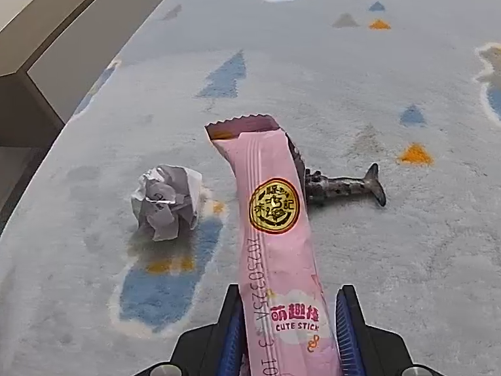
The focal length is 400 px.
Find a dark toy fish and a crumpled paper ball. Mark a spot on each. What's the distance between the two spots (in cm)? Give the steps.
Dark toy fish: at (347, 190), depth ≈ 20.1 cm
Crumpled paper ball: at (167, 202), depth ≈ 18.7 cm
Gap in the image plane ≈ 8.8 cm
Depth gap = 20.1 - 18.7 = 1.4 cm
Total distance = √(gap in the image plane² + depth gap²) = √(8.8² + 1.4²) = 8.9 cm
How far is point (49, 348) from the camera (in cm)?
18.7
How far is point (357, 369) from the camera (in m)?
0.084
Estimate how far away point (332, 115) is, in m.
0.238
